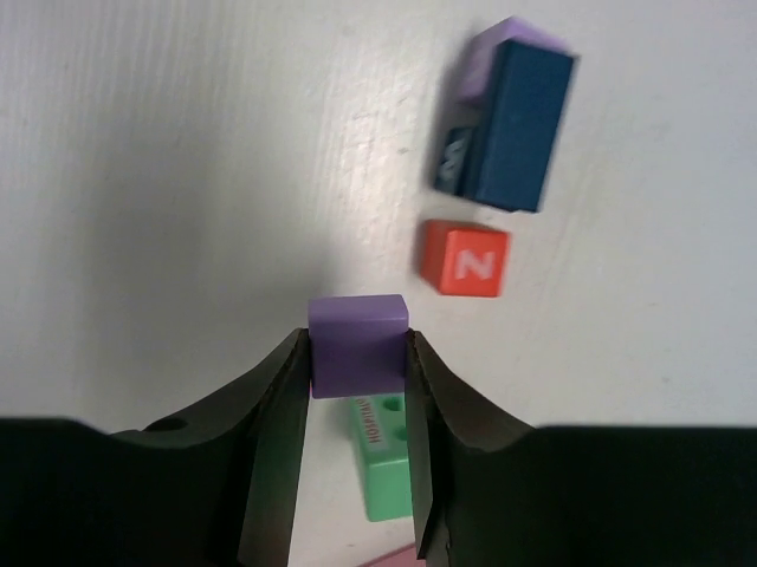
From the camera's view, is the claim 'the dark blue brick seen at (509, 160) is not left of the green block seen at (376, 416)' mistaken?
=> no
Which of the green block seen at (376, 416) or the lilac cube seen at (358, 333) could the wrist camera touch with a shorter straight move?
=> the lilac cube
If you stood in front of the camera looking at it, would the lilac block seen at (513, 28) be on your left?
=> yes
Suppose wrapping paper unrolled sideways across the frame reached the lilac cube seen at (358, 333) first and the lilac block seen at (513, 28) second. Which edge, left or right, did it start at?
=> left
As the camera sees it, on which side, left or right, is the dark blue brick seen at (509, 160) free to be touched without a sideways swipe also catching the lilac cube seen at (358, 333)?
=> right
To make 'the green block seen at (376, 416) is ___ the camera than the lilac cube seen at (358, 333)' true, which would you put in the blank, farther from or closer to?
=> farther from
